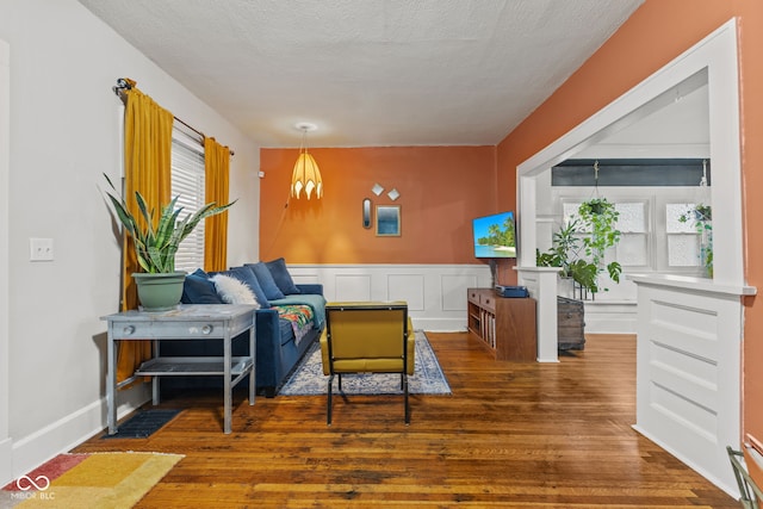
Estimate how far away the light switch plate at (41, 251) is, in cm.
197.1
